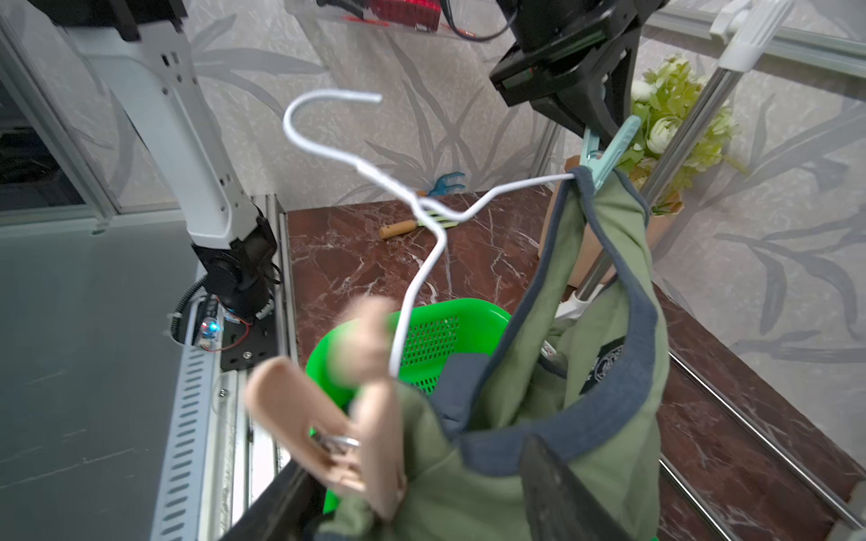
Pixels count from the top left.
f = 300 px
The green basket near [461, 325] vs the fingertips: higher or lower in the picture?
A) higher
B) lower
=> A) higher
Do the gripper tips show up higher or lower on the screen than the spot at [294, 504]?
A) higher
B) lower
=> A) higher
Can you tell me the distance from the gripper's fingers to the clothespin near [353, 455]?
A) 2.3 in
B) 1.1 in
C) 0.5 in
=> B) 1.1 in
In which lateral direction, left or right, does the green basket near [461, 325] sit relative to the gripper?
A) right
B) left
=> A) right
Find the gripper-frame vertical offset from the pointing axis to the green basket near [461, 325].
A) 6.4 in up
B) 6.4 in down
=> B) 6.4 in down
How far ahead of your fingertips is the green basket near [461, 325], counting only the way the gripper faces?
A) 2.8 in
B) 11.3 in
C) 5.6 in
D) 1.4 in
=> B) 11.3 in
